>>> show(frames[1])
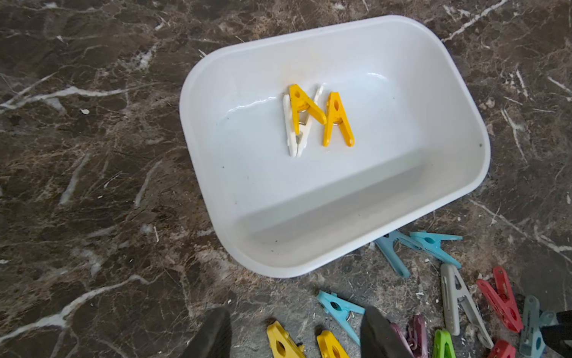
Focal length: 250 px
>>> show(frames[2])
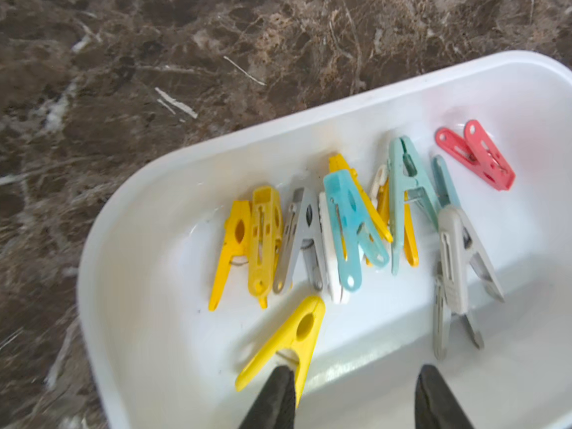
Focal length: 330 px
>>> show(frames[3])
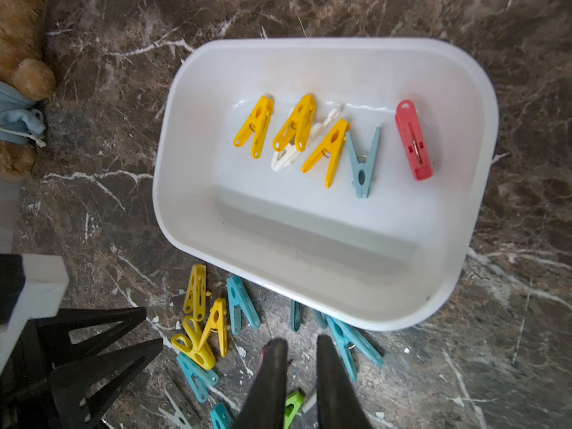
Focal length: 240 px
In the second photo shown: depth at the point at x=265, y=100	203 millimetres
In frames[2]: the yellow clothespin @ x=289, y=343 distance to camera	182 millimetres
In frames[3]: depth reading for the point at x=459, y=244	124 millimetres
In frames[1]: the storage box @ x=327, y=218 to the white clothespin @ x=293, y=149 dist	69 millimetres
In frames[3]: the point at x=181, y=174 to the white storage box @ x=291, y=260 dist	133 millimetres
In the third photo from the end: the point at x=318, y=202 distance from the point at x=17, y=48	292 millimetres
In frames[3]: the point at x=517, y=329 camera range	161 millimetres
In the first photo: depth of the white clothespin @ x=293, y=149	242 millimetres
